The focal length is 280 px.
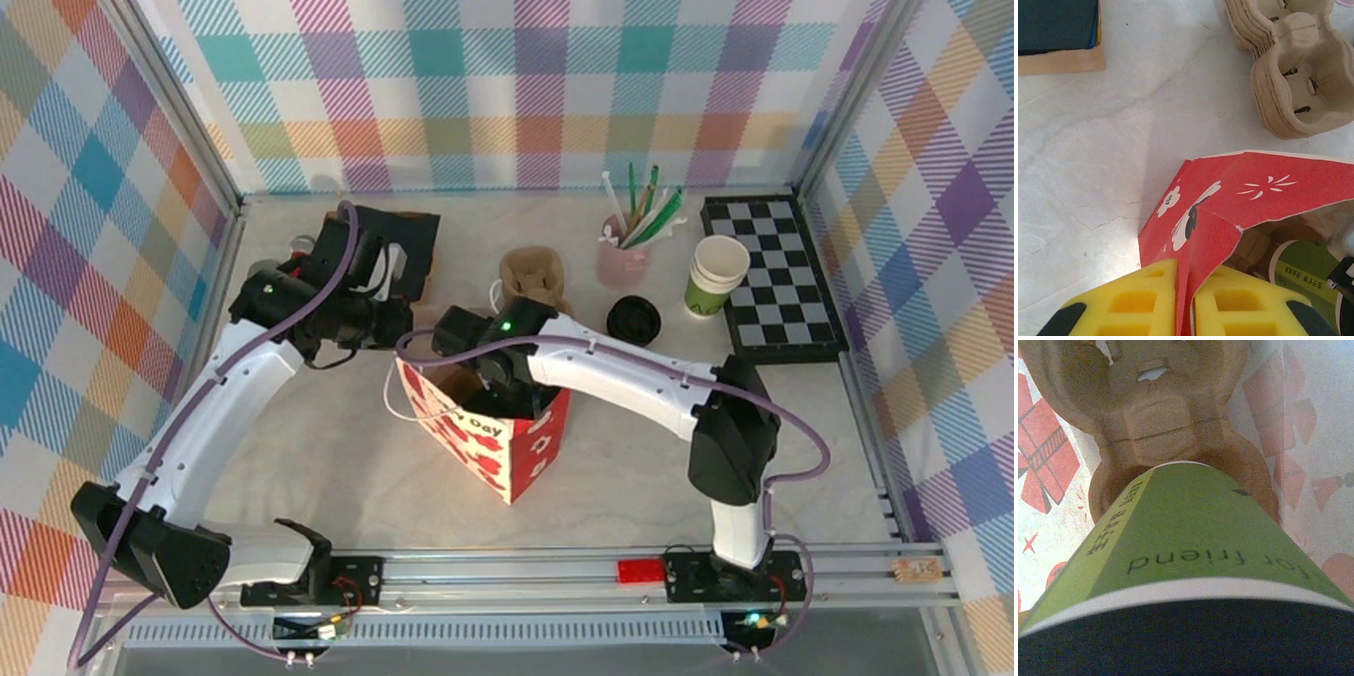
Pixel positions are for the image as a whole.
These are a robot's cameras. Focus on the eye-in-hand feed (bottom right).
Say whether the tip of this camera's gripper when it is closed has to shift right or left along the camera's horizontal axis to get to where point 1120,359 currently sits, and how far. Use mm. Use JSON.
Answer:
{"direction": "left", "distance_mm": 42}

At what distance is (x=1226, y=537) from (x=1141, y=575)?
0.072ft

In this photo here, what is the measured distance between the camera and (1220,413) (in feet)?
0.503

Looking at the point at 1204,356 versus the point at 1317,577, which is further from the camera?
the point at 1204,356

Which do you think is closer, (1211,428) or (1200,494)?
(1200,494)

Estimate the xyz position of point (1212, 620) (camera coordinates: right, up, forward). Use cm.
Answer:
(0.4, -1.7, 4.2)

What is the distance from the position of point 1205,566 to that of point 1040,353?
14.1 centimetres

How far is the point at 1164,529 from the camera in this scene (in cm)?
6.5

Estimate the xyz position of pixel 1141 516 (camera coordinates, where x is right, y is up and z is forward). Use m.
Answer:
(-0.012, -0.002, 0.074)

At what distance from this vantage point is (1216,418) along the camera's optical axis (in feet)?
0.505

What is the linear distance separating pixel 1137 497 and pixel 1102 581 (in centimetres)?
4.2

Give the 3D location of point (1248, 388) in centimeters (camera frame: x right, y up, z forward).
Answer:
(4.1, 8.0, 18.1)

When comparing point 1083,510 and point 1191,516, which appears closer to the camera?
point 1191,516

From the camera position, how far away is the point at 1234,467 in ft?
0.546

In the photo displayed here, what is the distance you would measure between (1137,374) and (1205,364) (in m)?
0.041

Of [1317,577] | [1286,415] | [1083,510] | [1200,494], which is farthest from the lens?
[1083,510]

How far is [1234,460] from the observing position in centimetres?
16.5

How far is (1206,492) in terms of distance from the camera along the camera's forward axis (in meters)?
0.087

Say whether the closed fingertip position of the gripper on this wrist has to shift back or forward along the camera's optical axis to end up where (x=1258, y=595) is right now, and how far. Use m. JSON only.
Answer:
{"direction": "back", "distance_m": 0.047}

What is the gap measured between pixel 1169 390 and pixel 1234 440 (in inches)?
1.81

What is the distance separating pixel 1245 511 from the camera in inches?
3.16

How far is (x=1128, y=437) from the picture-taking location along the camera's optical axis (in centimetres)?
15.5

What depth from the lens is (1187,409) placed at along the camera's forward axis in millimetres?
150

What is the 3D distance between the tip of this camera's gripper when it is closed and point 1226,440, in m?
0.101

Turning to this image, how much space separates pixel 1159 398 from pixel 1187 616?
0.132 meters

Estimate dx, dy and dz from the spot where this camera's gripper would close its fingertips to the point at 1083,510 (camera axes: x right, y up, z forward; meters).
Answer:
(-0.083, 0.033, 0.122)

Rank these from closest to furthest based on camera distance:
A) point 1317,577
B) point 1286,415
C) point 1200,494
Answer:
1. point 1317,577
2. point 1200,494
3. point 1286,415
